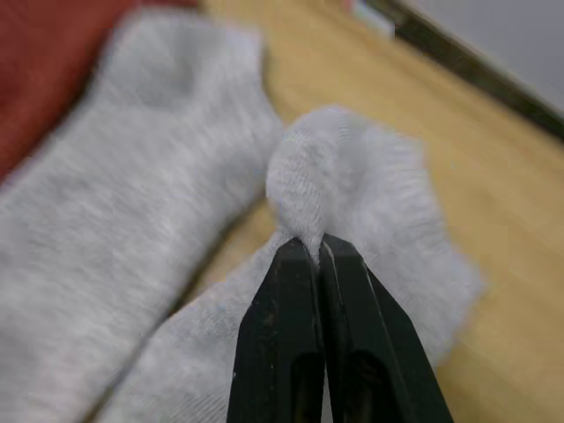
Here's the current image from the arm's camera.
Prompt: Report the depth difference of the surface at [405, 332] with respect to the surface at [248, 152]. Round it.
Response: -6 centimeters

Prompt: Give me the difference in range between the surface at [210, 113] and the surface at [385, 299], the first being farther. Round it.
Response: 6 centimeters

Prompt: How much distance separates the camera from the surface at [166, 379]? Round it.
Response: 9 centimeters

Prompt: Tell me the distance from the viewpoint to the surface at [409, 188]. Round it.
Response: 12 centimeters

